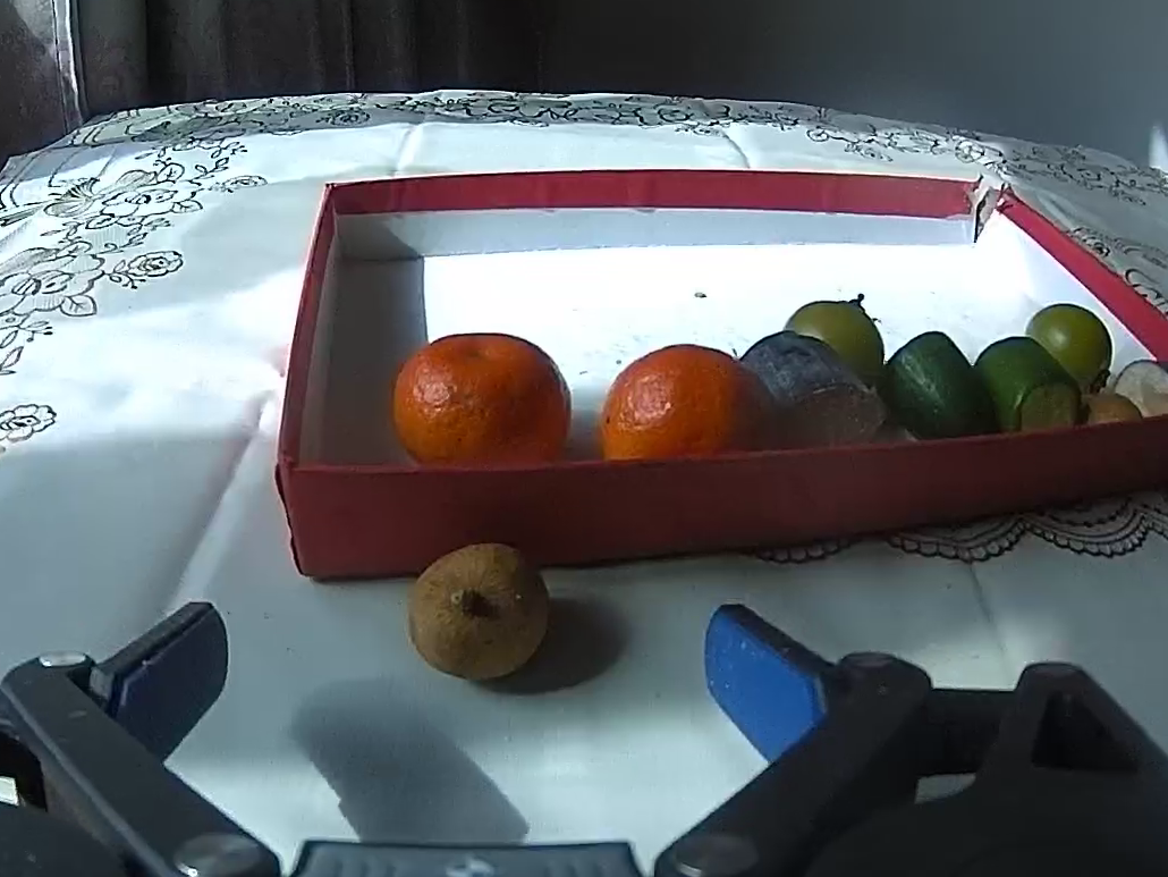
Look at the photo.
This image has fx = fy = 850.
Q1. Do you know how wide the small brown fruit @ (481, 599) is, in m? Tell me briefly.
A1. I'd say 0.028 meters.

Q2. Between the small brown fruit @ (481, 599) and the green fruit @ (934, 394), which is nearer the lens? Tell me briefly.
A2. It looks like the small brown fruit is nearer.

